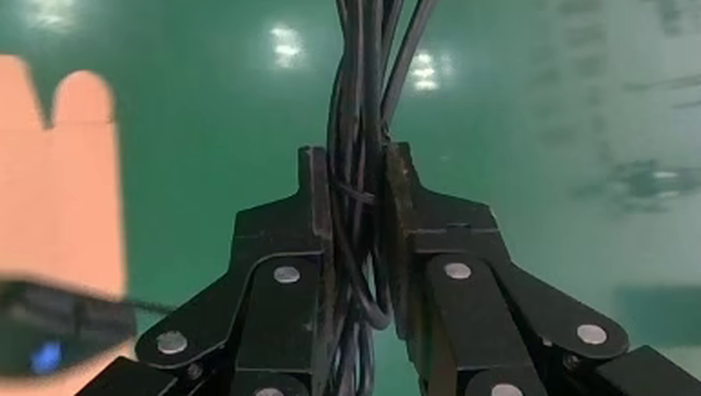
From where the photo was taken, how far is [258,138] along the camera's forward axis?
76.3cm

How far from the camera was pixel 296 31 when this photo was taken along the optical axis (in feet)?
2.754

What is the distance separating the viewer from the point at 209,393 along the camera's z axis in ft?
0.334

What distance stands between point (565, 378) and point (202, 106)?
631 millimetres

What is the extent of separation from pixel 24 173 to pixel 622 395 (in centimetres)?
46.3

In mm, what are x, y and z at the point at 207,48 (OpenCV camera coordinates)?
(-132, -138, 719)

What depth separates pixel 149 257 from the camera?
24.52 inches

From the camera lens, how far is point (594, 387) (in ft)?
0.321

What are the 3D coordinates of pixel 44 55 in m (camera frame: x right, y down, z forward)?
(-0.229, -0.107, 0.576)

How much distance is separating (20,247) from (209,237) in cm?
22.1

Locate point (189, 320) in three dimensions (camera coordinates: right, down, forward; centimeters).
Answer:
(-2.2, 1.6, 10.5)

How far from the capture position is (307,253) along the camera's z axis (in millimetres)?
120

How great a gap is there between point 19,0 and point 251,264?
533 mm

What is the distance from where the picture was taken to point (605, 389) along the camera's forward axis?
3.79 inches

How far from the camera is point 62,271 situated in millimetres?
503

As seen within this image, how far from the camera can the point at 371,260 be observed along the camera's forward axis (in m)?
0.153
